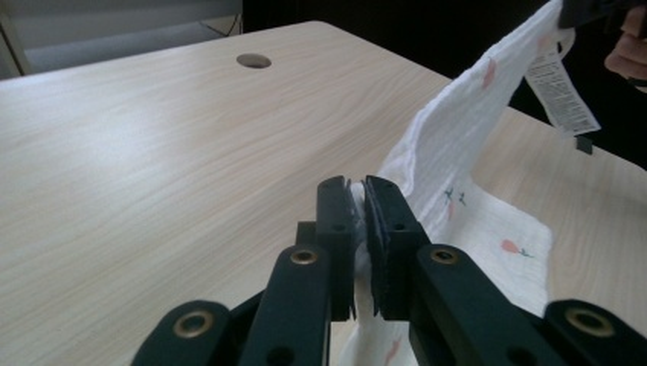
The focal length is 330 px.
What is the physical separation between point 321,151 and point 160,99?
0.614ft

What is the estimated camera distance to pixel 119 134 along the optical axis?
1.014 feet

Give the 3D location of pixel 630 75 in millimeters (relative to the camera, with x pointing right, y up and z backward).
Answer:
(269, 95, -289)

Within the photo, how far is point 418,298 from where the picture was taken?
74 millimetres

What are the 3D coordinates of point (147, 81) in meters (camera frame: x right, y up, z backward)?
(-0.206, 0.119, -0.385)

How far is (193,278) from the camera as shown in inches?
8.66

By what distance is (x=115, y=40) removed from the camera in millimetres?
1590

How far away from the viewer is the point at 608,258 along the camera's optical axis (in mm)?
306

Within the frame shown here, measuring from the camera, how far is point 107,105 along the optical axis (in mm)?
338

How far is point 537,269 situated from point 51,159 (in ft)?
1.38

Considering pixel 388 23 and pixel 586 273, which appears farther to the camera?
pixel 388 23

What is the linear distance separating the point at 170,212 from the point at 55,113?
0.17m

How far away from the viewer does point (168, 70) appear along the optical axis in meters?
0.41

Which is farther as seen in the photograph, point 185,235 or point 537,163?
point 537,163

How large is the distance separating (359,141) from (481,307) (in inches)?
12.75

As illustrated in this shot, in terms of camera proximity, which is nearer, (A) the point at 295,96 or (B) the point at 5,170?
(B) the point at 5,170

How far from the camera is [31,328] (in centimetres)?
18.2
